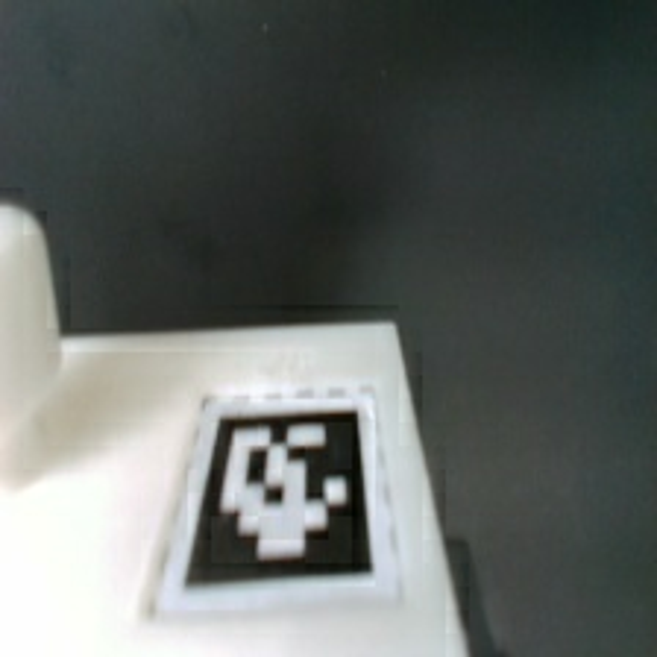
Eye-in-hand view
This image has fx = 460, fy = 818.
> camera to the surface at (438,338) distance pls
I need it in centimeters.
12.3 cm.
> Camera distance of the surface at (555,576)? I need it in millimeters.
137 mm.
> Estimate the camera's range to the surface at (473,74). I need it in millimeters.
109 mm.
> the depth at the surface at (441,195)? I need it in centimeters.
11.5 cm.
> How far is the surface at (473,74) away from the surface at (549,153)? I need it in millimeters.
22 mm.
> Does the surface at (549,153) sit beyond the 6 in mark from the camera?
Nope.
